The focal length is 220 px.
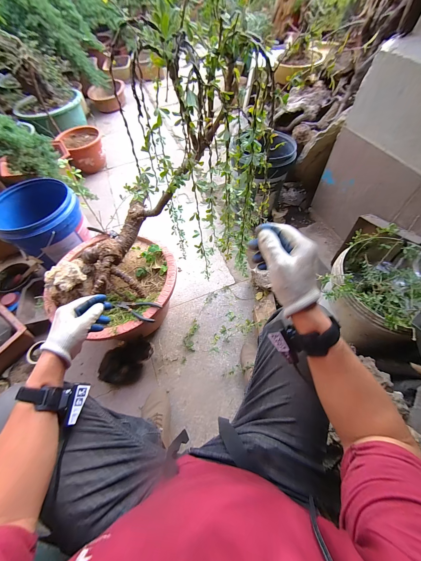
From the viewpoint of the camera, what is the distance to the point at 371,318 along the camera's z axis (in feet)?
1.872

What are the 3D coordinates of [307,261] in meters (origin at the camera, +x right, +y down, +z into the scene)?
(0.134, -0.027, 0.307)

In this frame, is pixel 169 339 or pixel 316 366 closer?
pixel 316 366

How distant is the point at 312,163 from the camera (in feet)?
3.611

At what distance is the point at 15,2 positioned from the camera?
129.2 cm

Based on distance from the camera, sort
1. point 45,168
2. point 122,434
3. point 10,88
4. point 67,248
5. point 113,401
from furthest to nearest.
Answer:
1. point 10,88
2. point 45,168
3. point 67,248
4. point 113,401
5. point 122,434

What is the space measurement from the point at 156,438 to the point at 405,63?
131.7 centimetres

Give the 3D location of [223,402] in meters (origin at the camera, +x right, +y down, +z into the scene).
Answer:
(0.044, 0.429, 0.779)

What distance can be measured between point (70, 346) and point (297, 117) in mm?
1355

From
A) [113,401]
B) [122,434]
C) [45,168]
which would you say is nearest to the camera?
[122,434]

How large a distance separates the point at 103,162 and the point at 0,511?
1754 mm

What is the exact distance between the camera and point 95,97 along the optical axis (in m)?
1.890

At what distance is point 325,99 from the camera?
1.089 m

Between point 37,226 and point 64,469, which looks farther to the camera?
point 37,226

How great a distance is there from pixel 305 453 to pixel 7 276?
1.342 metres

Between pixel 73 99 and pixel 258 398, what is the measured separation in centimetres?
211.4

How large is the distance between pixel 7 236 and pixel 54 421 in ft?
2.438

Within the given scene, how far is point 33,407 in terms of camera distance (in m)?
0.358

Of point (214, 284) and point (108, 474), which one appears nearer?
point (108, 474)

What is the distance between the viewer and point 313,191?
47.32 inches

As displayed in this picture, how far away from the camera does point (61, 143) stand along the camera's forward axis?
1286mm

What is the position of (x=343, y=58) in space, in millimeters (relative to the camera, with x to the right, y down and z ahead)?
(647, -1078, 1075)

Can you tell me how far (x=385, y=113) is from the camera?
0.742 m
